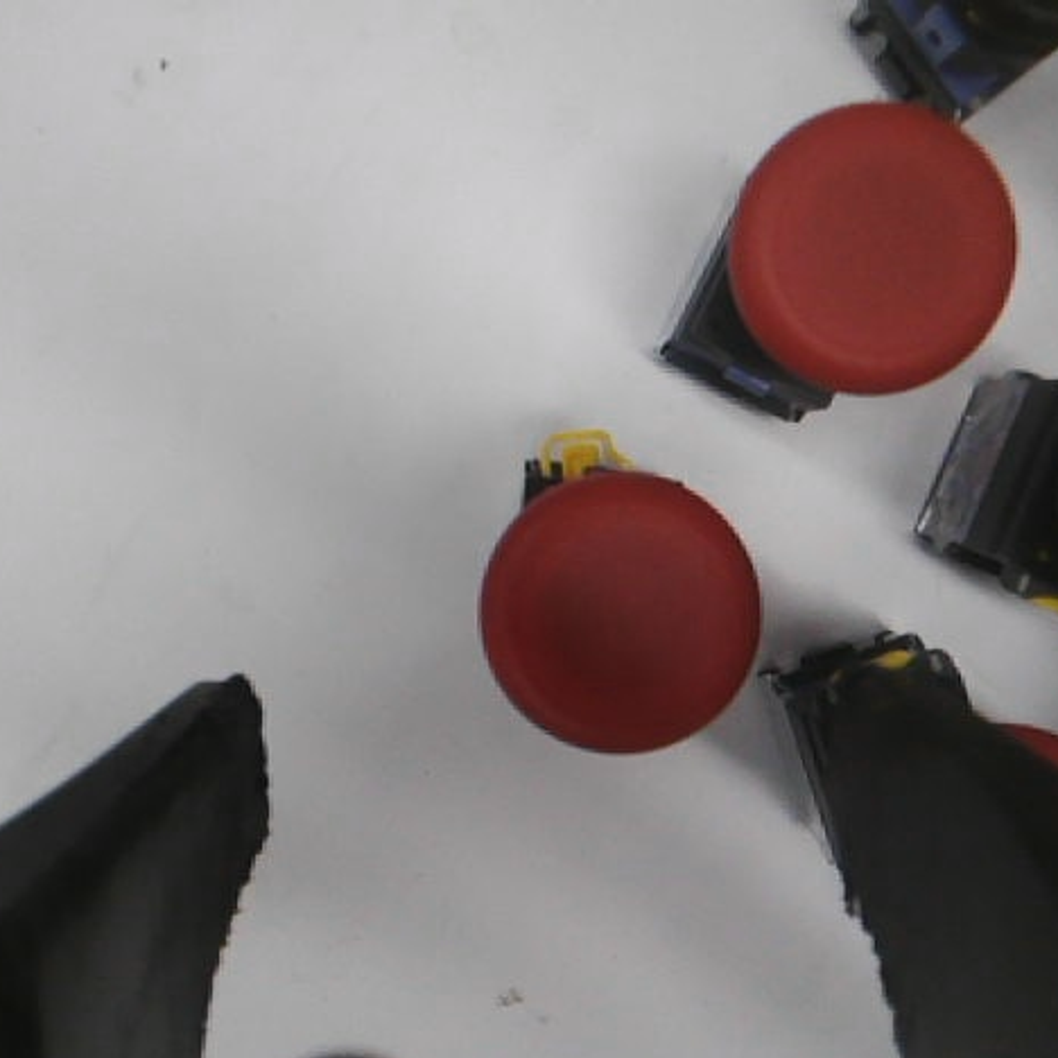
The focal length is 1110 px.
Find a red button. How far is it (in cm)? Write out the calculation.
Pixel: (873, 236)
Opposite edges: (872, 105), (872, 392)
Size in the image = 392 − 105 = 287 px
True size ≈ 3.8 cm
Depth = focal length × true size / size in the image = 1110 × 3.8 / 287 = 14.7 cm
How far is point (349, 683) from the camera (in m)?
0.224
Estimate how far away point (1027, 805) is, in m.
0.085
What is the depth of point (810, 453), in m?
0.226
